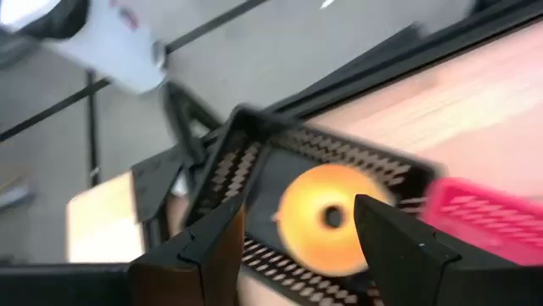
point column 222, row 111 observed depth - 1.348 metres
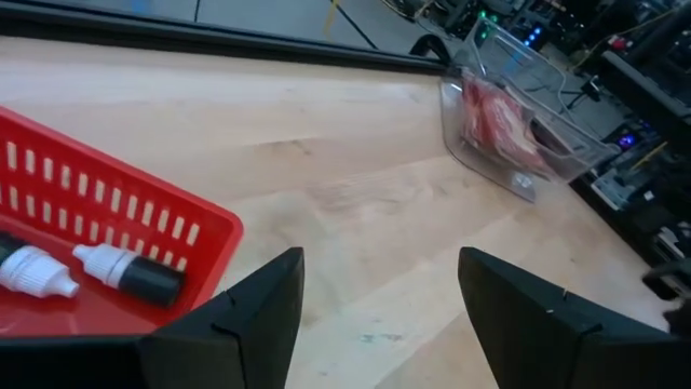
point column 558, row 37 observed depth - 4.537 metres
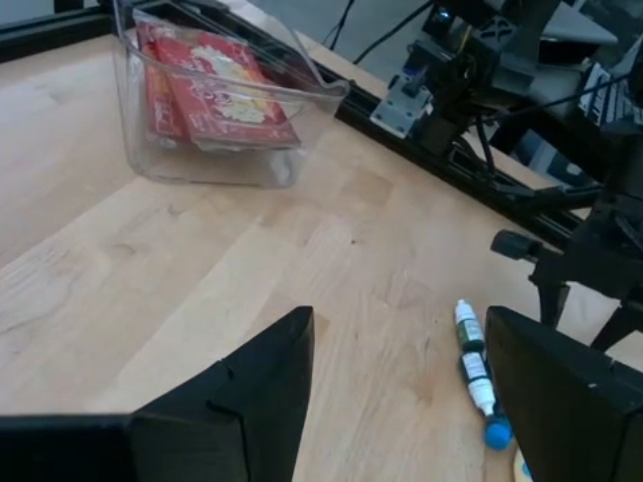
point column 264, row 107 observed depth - 0.372 metres
